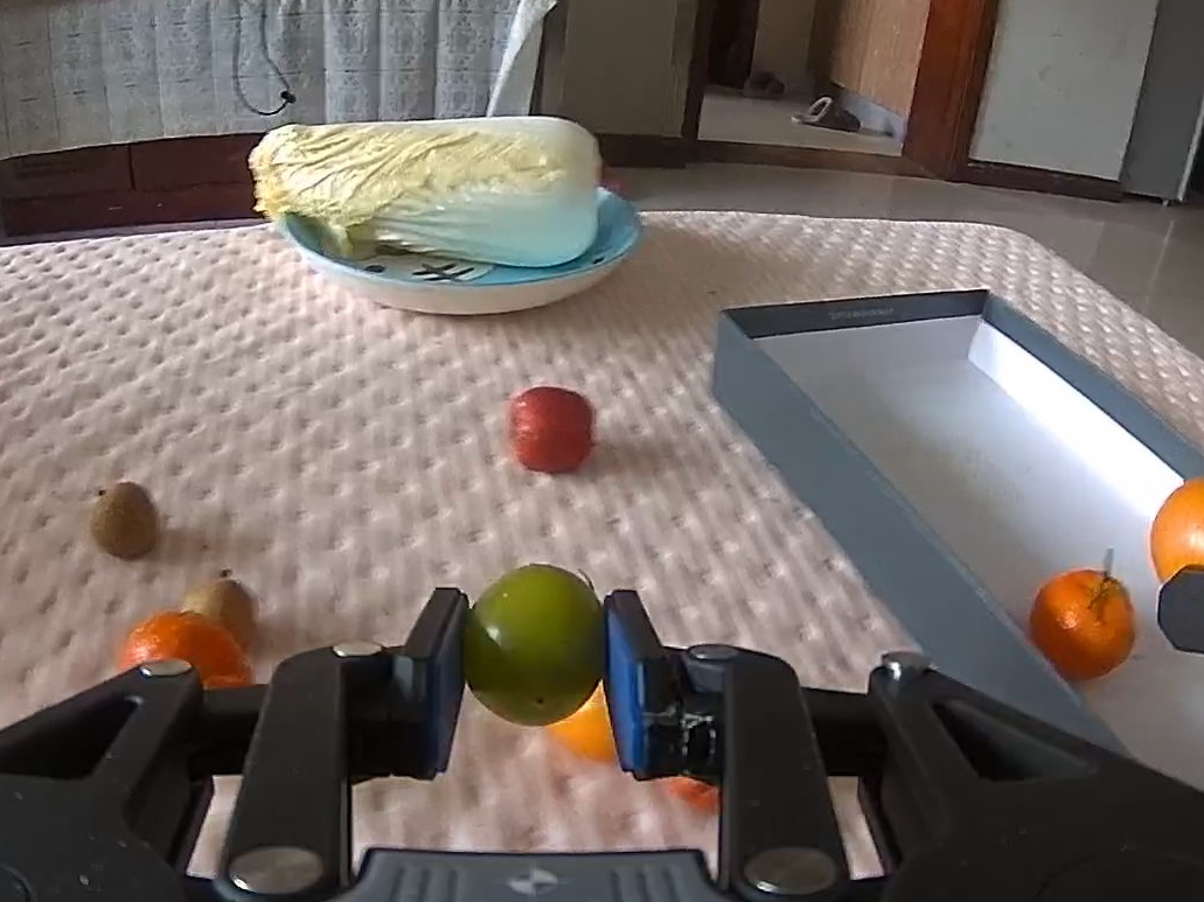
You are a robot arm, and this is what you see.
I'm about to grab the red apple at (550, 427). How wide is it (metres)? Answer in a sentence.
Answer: The red apple at (550, 427) has a width of 0.034 metres.
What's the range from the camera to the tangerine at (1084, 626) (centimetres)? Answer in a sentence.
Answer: The tangerine at (1084, 626) has a depth from the camera of 23.6 centimetres.
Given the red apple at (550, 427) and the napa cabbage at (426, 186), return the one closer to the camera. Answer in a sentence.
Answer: The nearer to the camera, of the red apple at (550, 427) and the napa cabbage at (426, 186), is the red apple.
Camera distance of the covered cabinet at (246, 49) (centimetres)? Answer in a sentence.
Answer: The distance from the camera to the covered cabinet at (246, 49) is 156.3 centimetres.
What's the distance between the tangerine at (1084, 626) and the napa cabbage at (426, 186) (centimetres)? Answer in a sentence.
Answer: The estimated distance from the napa cabbage at (426, 186) to the tangerine at (1084, 626) is 37.0 centimetres.
